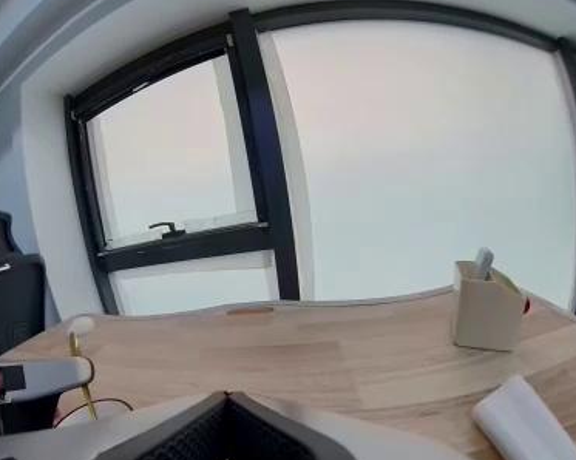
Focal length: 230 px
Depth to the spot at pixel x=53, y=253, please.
63.4cm

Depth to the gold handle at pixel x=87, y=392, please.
12.3cm

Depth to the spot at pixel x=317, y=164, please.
87.8cm

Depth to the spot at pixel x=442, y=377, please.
25.1cm

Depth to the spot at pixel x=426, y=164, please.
86.5cm

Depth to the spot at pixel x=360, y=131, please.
86.5cm

